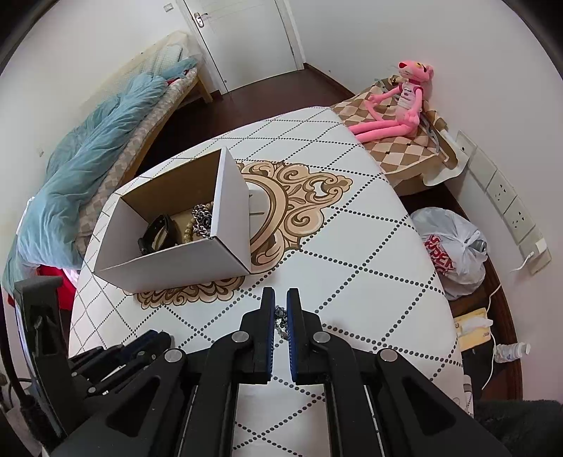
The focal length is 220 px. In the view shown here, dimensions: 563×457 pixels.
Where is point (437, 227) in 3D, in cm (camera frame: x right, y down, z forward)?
(42.7, -0.7, 48.2)

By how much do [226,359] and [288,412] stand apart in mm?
122

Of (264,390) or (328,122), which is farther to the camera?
(328,122)

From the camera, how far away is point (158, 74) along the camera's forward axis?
1.25 m

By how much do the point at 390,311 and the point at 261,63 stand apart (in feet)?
8.02

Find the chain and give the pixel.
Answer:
[281, 322]

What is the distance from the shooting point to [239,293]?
19.8 cm

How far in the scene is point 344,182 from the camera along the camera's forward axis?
240mm

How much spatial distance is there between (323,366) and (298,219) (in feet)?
0.57

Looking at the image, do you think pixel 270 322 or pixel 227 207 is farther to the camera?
pixel 227 207

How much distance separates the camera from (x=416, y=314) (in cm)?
14.3

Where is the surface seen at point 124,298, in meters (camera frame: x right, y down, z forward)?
(-0.220, 0.094, 0.233)

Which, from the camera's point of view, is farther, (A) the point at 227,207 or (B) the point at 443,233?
(B) the point at 443,233

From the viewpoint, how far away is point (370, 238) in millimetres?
193

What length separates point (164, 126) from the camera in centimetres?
192.1

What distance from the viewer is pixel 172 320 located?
0.20m

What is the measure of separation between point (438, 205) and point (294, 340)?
767 millimetres

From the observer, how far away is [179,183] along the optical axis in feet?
0.81
